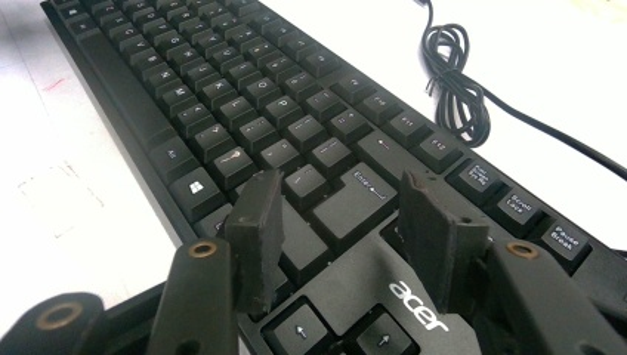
Between pixel (204, 274) and pixel (330, 219), the more distant from the lens is pixel (330, 219).
Relative to the camera, pixel (376, 144) sits at a depth of 14.9 centimeters.
Of pixel (40, 336) and pixel (252, 235), the one farther from the camera is pixel (252, 235).
The distance separating pixel (330, 219) and pixel (114, 135) is roughly 13.5 centimeters.
The camera is separated from pixel (114, 135) by 18.0 centimeters.
The estimated depth of pixel (62, 64) from the camera is 21.6 centimeters.
From pixel (376, 144) to pixel (204, 274) it is 10.6 centimeters.
